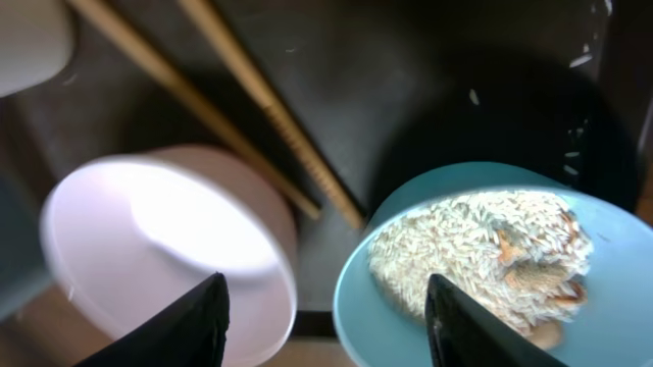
Question: find the forward offset of the bowl seen at (x=608, y=336) from the fingertips along the approach axis
Tell me briefly.
Answer: Close to 3 centimetres.

Question: find the forward offset of the wooden chopstick seen at (x=209, y=115) from the fingertips along the approach axis
Tell me briefly.
Answer: Close to 8 centimetres.

Question: I need to center on the bowl seen at (x=608, y=336). Shift left or right? Tell me briefly.
Answer: Right.

Question: How far left/right must the TCP travel to sit in line with the wooden chopstick seen at (x=209, y=115)? Answer in a sentence.
Answer: My estimate is 5 centimetres left.

Question: How far vertically does the wooden chopstick seen at (x=209, y=115) sit from the gripper's forward line, in the gripper's own frame? Tell me briefly.
Answer: Should be 4 centimetres up.

